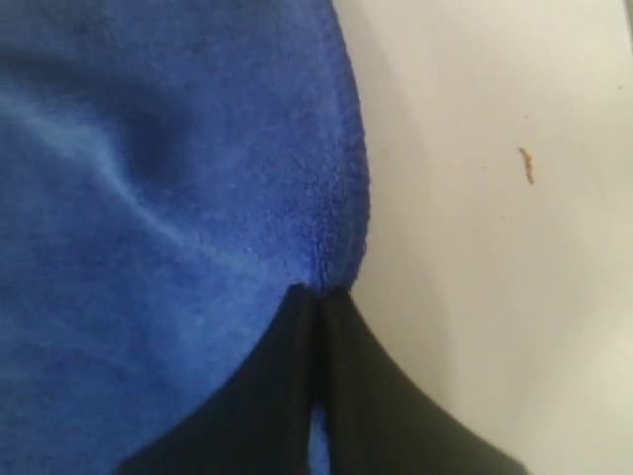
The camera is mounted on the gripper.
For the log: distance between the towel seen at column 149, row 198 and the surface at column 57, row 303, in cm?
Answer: 5
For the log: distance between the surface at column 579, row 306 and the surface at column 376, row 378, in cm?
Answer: 15
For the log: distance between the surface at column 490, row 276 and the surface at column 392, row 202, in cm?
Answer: 5
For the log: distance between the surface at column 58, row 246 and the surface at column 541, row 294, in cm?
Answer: 18
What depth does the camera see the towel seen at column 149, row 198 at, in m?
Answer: 0.17
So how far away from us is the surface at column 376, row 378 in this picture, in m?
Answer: 0.08
